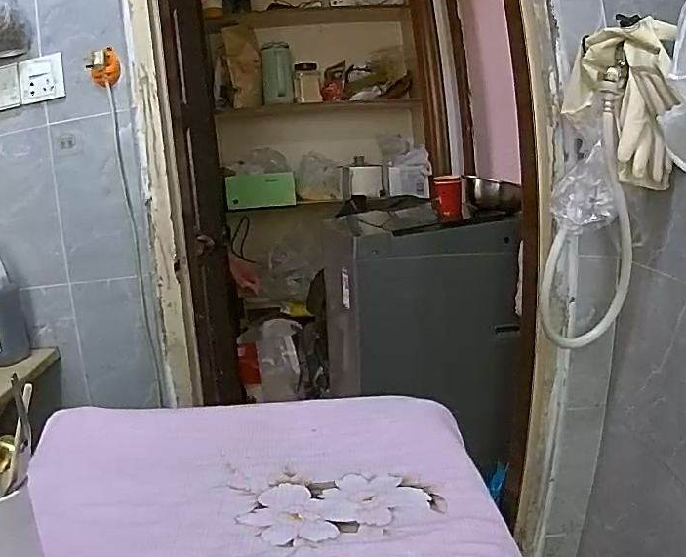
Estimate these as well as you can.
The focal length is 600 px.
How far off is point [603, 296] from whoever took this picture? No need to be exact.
1.0 m
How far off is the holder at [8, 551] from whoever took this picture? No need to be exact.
0.3 m
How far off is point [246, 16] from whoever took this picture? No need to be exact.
2.2 m
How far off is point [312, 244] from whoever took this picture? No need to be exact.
2.3 m
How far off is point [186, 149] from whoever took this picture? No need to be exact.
1.2 m
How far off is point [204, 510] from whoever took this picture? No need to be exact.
0.5 m
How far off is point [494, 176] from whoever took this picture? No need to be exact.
1.9 m
